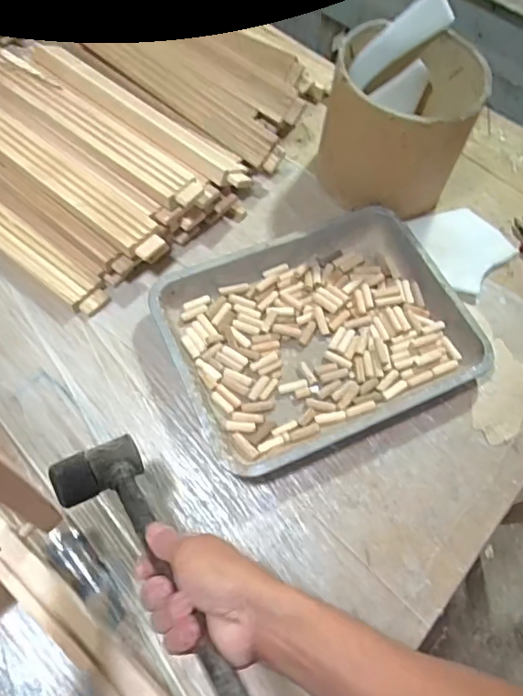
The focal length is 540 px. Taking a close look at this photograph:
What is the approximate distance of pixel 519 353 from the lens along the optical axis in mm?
753

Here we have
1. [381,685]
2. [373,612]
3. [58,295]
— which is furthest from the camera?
[58,295]

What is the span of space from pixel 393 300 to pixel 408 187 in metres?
0.166

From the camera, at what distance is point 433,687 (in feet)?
1.181

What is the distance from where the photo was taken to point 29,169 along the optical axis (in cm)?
76.4

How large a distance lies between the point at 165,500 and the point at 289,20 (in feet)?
3.990

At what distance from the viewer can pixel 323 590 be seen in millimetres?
609

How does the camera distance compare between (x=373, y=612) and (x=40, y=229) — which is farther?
(x=40, y=229)

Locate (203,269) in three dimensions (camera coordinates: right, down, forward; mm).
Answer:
(-79, -107, 740)

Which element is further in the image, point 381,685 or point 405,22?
point 405,22

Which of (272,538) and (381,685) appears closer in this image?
(381,685)

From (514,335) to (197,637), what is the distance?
0.587 metres

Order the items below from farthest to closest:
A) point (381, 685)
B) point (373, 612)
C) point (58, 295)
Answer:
point (58, 295) → point (373, 612) → point (381, 685)

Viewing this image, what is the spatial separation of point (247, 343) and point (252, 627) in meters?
0.388

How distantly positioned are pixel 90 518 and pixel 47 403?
156 millimetres

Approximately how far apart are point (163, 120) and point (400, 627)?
74.5cm

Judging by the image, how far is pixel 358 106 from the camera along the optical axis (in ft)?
2.315

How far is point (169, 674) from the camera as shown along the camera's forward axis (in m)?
0.561

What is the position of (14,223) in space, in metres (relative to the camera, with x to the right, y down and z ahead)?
(-0.345, -0.174, 0.754)

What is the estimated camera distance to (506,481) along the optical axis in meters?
0.676

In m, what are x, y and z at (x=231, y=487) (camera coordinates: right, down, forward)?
(-0.036, 0.167, 0.647)

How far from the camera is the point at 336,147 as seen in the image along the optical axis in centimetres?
78.3

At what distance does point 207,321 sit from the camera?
72.7 centimetres
